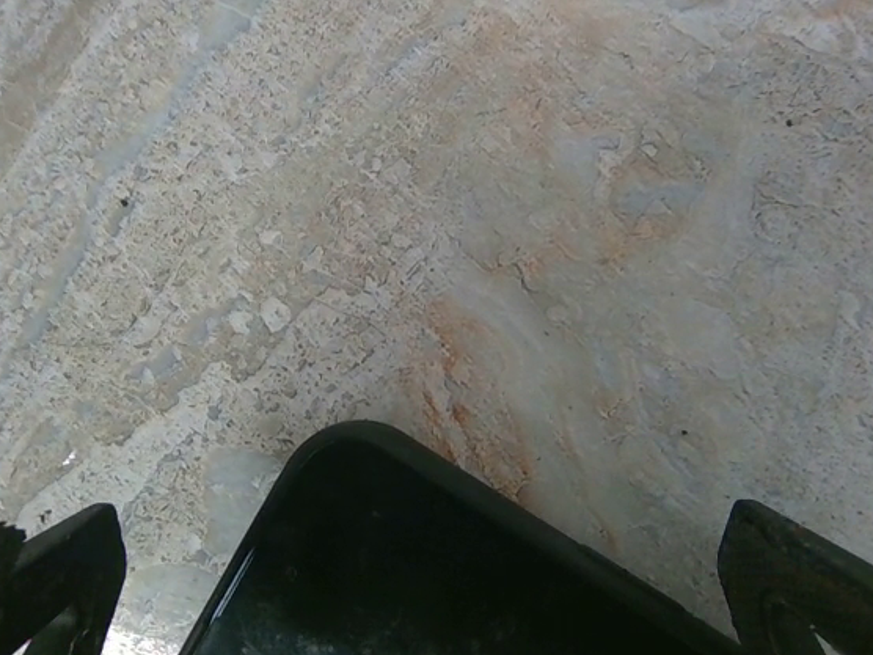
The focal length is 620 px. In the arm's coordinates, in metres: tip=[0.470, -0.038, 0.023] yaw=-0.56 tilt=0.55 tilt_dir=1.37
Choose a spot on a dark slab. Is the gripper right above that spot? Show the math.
Dark slab: at (420, 594)
Where the gripper would land: (426, 530)
Offset right in the image ≈ -0.002 m
Offset up in the image ≈ -0.010 m
Image right, in the arm's axes = (cos(yaw), sin(yaw)) = (cos(-0.56), sin(-0.56)) = (0.847, -0.531)
Image up, in the arm's axes = (-sin(yaw), cos(yaw)) = (0.531, 0.847)
Move = offset right × image right + offset up × image up = -0.002 × (0.847, -0.531) + (-0.010) × (0.531, 0.847) = (-0.007, -0.007) m
New position = tip + move = (0.470, -0.038) + (-0.007, -0.007) = (0.463, -0.045) m
Distance to move = √((-0.007)² + (-0.007)²) = 0.010 m
Lined up (within 0.02 m)? 0.010 < 0.02, so yes
